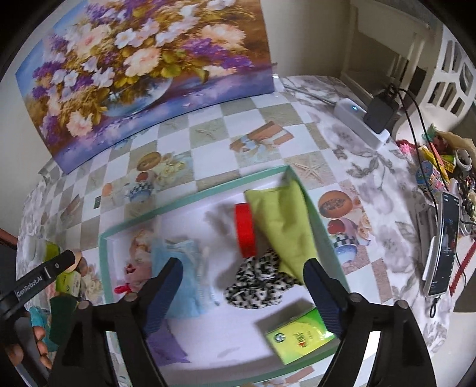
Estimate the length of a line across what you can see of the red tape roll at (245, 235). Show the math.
Real size: about 5.4 cm
Edge pixels: (241, 203), (248, 257)
Apparent size = sqrt((248 - 241)^2 + (257 - 203)^2) = 54 px
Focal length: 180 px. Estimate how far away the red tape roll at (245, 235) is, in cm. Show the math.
Depth = focal length * real size / apparent size = 180 * 5.4 / 54 = 18.0 cm
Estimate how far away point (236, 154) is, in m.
0.268
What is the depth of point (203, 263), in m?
0.205
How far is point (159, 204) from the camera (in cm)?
25.3
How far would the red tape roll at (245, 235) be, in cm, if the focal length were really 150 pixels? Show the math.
Depth = focal length * real size / apparent size = 150 * 5.4 / 54 = 15.0 cm
